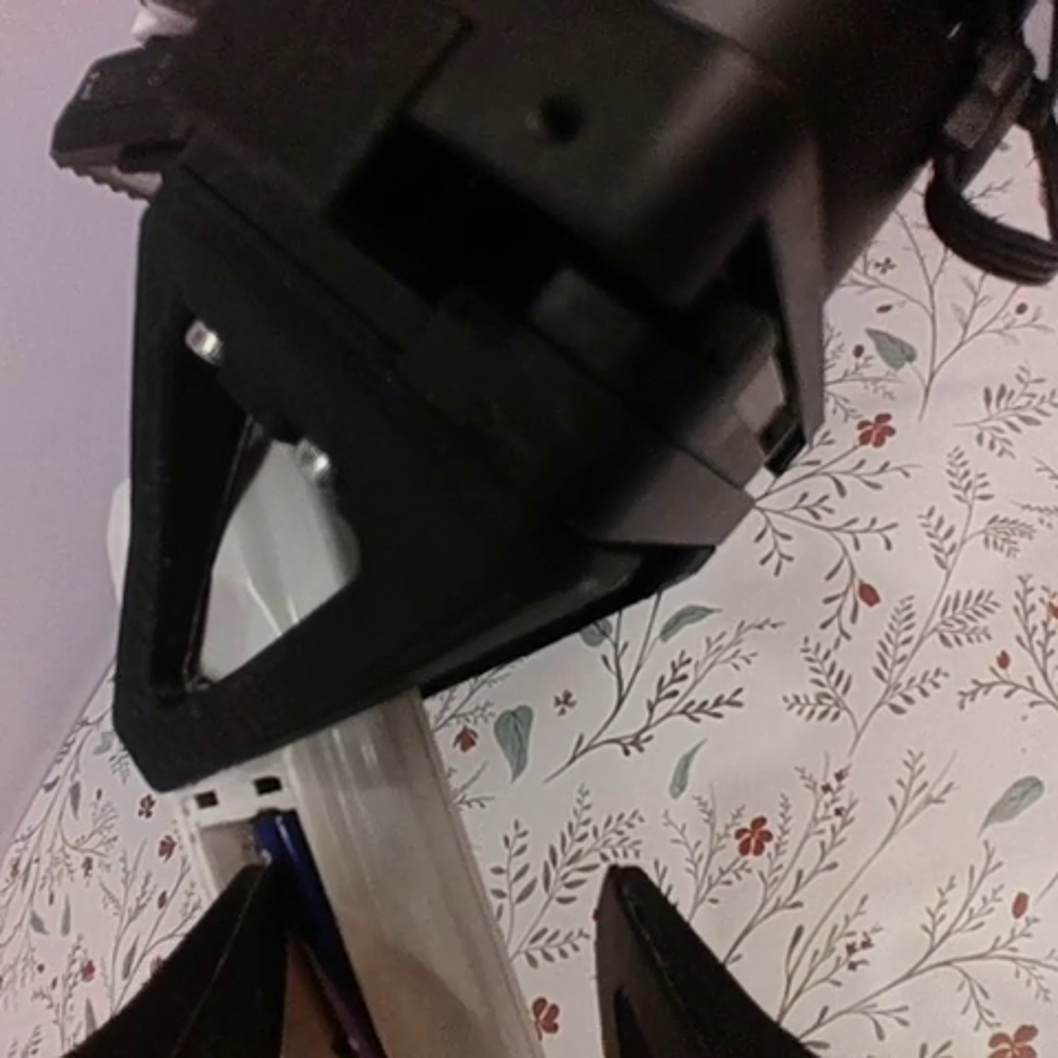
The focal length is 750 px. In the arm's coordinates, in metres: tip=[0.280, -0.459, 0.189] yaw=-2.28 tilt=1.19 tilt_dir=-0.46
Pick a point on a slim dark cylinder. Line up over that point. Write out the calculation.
Slim dark cylinder: pixel (294, 871)
Where the gripper would land: (443, 907)
Gap right in the image ≈ -0.017 m
Gap up in the image ≈ 0.004 m
Image right, in the arm's axes = (cos(yaw), sin(yaw)) = (cos(-2.28), sin(-2.28)) = (-0.651, -0.759)
Image up, in the arm's axes = (-sin(yaw), cos(yaw)) = (0.759, -0.651)
Move = gap right · image right + gap up · image up = -0.017 · (-0.651, -0.759) + 0.004 · (0.759, -0.651) = (0.014, 0.010) m
Target = tip + move = (0.280, -0.459) + (0.014, 0.010) = (0.294, -0.449) m
Distance to move = √(0.014² + 0.010²) = 0.017 m
Lined up before the move (within 0.02 m)? 0.017 < 0.02, so yes
